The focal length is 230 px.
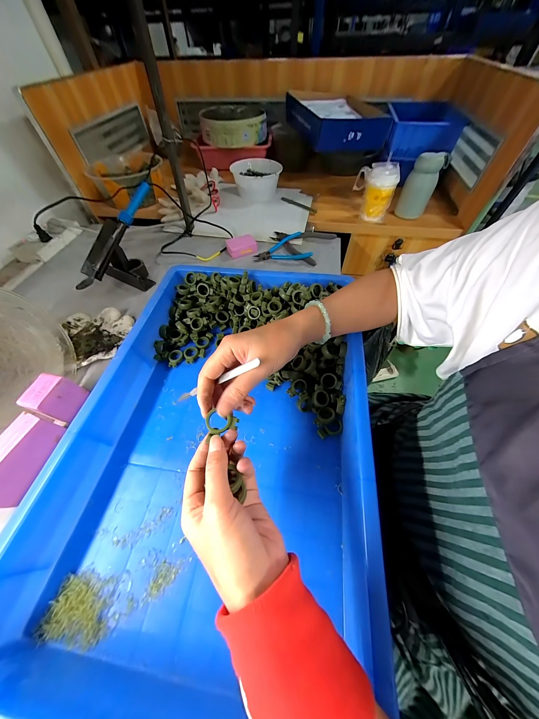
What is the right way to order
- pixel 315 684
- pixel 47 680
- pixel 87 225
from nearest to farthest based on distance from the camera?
pixel 315 684, pixel 47 680, pixel 87 225

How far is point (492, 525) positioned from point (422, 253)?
0.999ft

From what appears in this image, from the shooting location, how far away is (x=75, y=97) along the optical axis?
70.4cm

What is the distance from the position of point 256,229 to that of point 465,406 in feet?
2.39

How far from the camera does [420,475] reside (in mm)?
292

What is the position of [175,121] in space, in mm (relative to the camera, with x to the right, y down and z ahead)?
(-436, -1101, 1053)

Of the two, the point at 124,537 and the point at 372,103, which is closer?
the point at 124,537

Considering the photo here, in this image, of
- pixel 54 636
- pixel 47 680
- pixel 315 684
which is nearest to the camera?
pixel 315 684

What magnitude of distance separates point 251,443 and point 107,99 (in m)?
1.28

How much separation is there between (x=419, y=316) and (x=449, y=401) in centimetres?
12.0

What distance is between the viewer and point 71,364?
1.347 ft

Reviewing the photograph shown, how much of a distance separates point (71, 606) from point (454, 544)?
40.5 centimetres

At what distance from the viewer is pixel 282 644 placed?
0.14 meters

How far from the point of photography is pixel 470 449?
0.21 meters

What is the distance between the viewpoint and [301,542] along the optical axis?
275mm

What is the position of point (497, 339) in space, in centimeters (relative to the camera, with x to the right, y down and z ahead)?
(23.4, -2.1, 23.3)

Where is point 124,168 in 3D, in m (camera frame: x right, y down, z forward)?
(-0.522, -0.687, 0.819)

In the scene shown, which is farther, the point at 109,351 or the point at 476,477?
the point at 109,351

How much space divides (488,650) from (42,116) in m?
1.30

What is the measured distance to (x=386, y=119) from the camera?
2.281 feet

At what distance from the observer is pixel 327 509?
0.958ft

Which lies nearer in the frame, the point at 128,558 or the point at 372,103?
the point at 128,558

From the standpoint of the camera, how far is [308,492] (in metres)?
0.30
